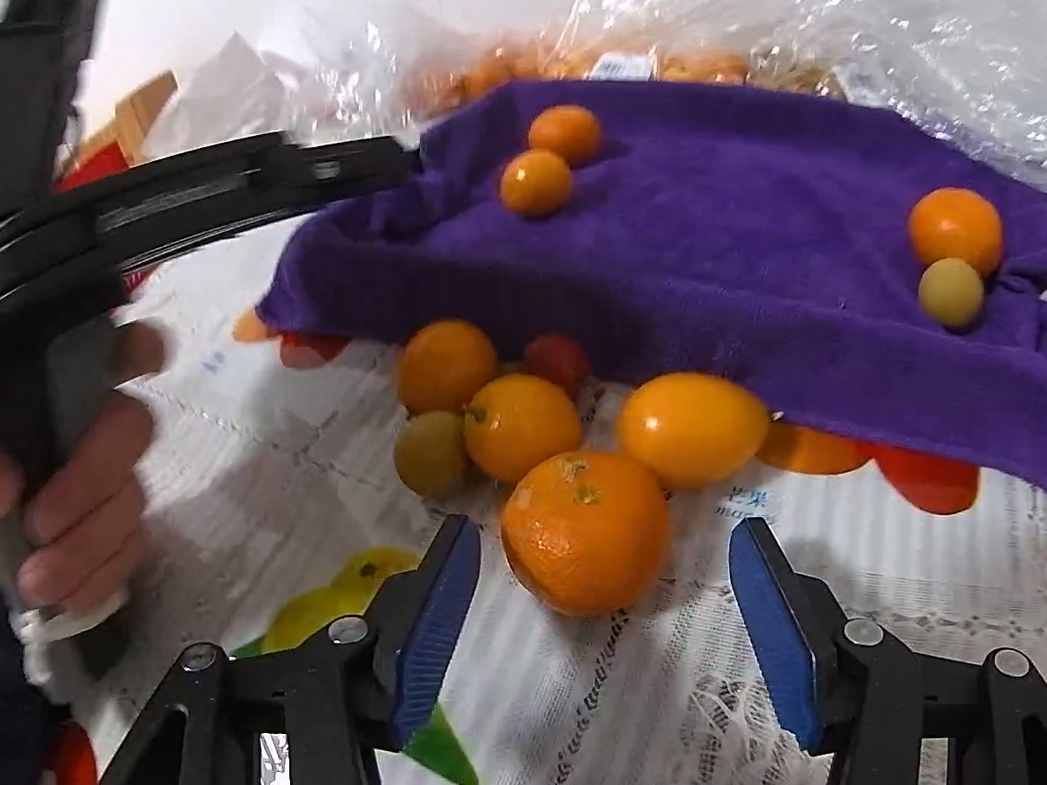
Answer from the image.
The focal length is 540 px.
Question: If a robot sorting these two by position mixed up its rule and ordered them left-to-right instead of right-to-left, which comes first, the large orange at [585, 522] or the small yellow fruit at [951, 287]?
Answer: the large orange

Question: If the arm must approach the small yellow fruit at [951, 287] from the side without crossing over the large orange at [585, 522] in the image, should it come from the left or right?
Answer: right

